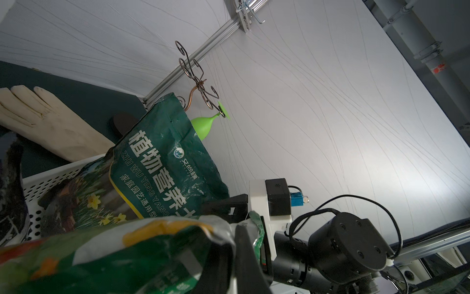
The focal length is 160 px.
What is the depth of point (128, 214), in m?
0.270
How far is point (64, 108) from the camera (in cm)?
42.6
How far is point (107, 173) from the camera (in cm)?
26.7
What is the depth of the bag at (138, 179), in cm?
27.1
